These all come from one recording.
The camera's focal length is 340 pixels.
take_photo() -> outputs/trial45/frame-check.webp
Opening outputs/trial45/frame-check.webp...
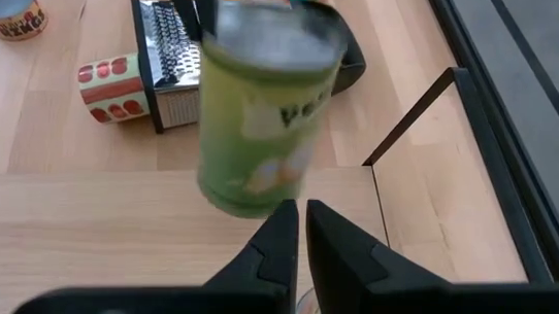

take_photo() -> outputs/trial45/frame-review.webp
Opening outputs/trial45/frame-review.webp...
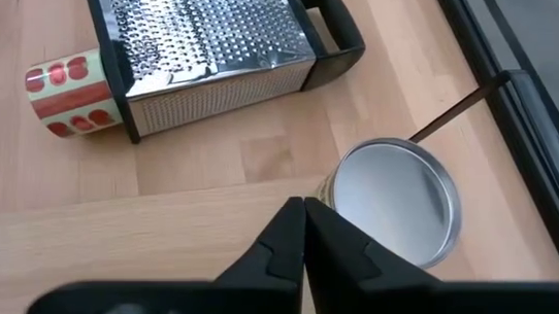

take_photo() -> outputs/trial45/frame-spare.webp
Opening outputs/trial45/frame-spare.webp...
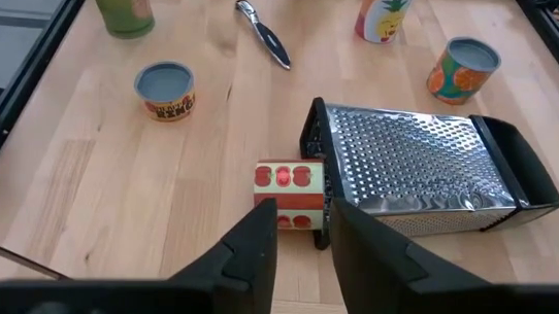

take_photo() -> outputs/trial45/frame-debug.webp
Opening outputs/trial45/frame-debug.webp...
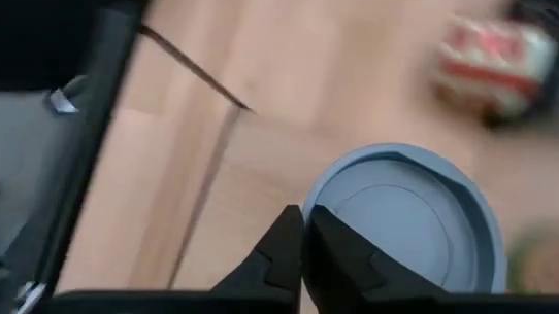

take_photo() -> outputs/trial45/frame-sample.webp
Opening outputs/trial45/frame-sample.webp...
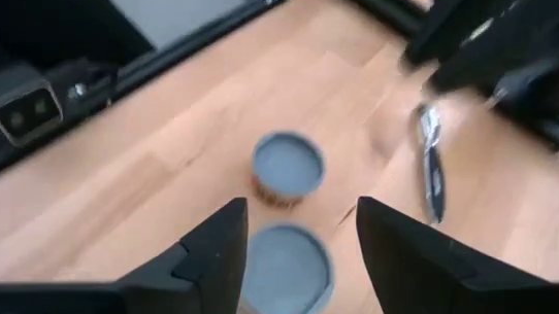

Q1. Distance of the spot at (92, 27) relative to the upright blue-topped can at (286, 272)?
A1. 551 mm

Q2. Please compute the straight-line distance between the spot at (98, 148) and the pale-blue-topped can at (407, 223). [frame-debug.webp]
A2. 315 mm

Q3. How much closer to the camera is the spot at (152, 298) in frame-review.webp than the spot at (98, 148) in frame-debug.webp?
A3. 295 mm

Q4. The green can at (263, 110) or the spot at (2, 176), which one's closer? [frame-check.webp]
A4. the green can at (263, 110)

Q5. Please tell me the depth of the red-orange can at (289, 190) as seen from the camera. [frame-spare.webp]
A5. 274 mm

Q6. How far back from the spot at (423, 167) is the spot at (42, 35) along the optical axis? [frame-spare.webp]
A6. 141 mm

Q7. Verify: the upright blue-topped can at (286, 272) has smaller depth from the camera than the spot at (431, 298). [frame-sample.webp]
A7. no

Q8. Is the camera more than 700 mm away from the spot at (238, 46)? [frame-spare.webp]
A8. no

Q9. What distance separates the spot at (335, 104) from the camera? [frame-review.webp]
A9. 353 mm

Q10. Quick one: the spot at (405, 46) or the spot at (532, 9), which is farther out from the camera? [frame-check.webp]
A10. the spot at (532, 9)

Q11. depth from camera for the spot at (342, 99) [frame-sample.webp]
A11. 389 mm

